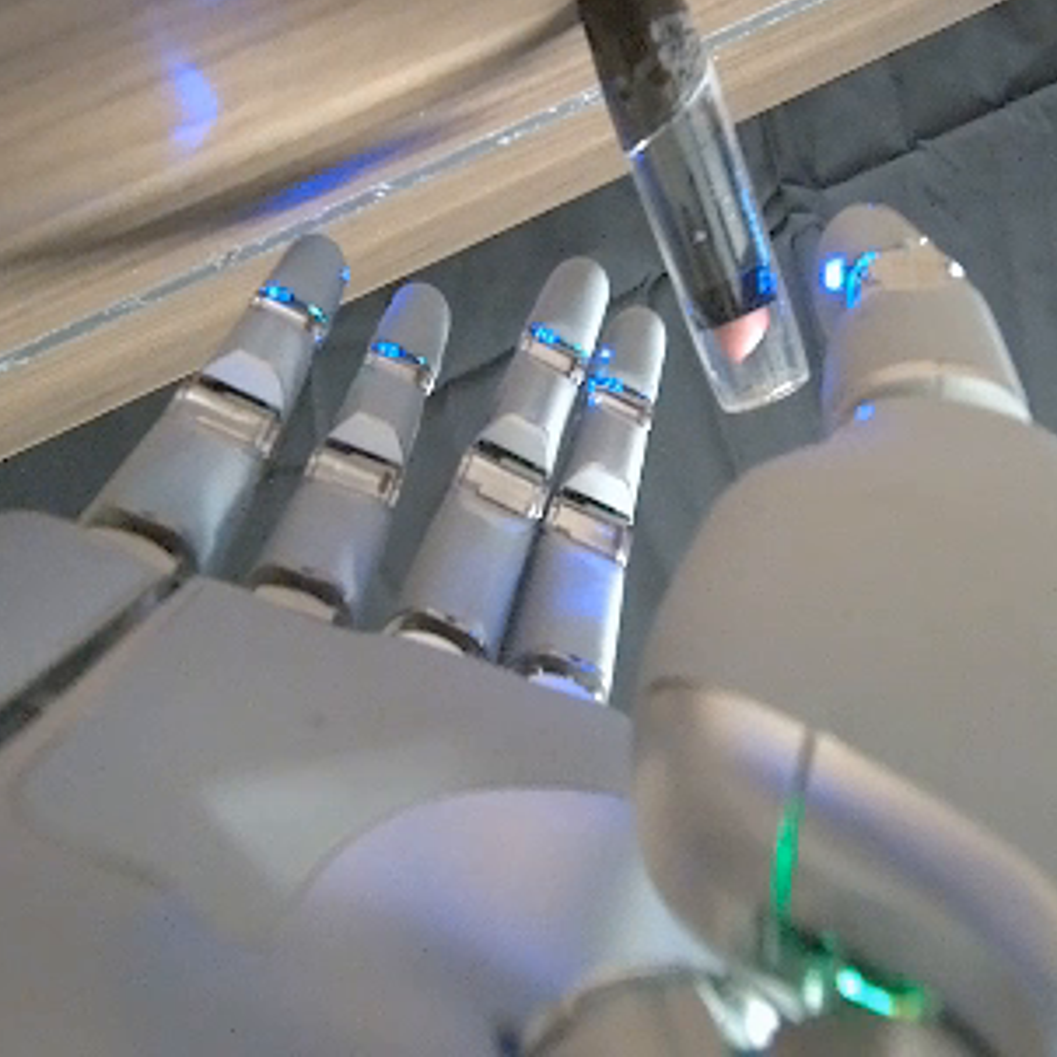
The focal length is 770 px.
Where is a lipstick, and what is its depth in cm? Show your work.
Pixel: (694, 211)
Edges: (644, 201), (744, 168)
Apparent size = sqrt((744 - 644)^2 + (201 - 168)^2) = 105 px
Physical size: about 1.9 cm
Depth = focal length * physical size / apparent size = 770 * 1.9 / 105 = 13.9 cm
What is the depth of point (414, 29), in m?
0.122
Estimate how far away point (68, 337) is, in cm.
22.2
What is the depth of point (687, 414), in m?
0.619
